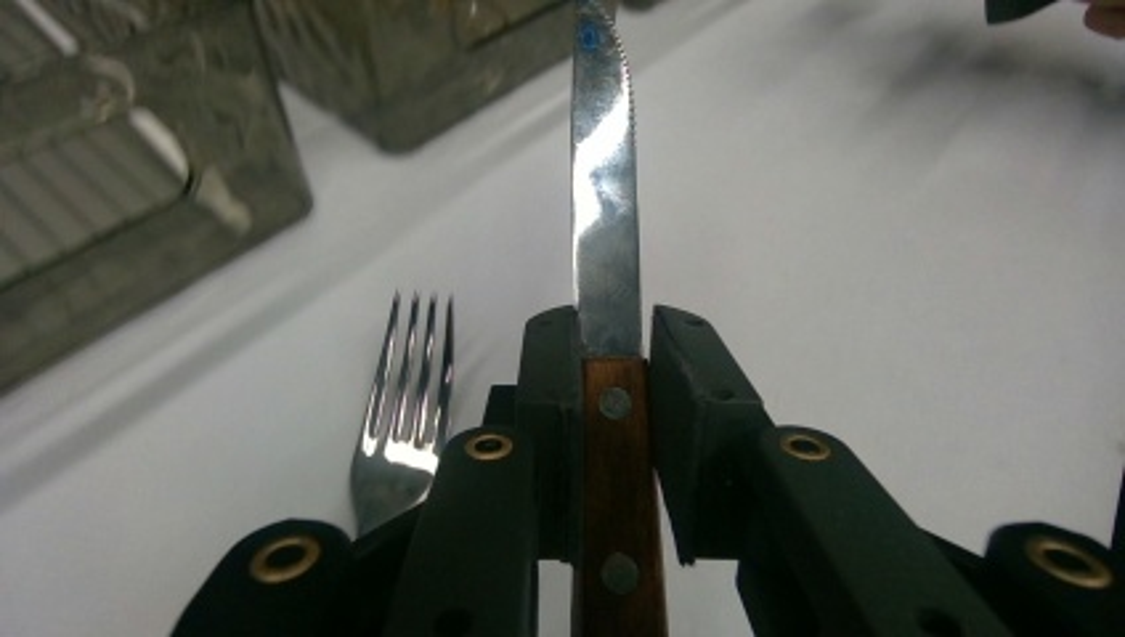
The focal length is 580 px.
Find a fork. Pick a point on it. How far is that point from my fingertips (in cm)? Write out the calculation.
Where the fingertips would meet: at (611, 356), depth ≈ 11.4 cm
Fork: at (404, 431), depth ≈ 16.4 cm
Forward = object depth - fingertip depth = 16.4 - 11.4 = 5.0 cm
Right of the fingertips ≈ -5.5 cm
Down from the fingertips ≈ 2.5 cm
Distance = sqrt(forward^2 + right^2 + down^2) = sqrt(5.0^2 + (-5.5)^2 + 2.5^2) = 7.8 cm
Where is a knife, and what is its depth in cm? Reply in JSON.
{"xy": [619, 571], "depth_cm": 8.0}
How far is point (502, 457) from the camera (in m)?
0.067
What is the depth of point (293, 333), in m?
0.179
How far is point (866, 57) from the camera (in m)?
0.314
